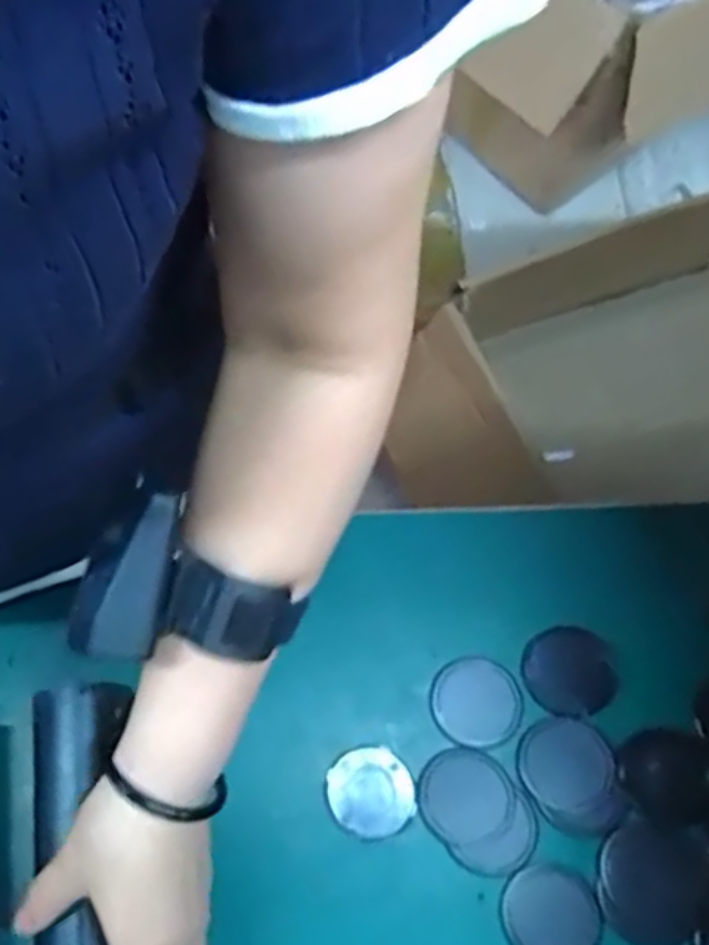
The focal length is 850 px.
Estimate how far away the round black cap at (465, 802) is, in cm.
47.5
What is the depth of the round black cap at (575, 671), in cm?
49.3
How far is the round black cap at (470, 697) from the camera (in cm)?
49.1
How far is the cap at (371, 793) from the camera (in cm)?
48.0
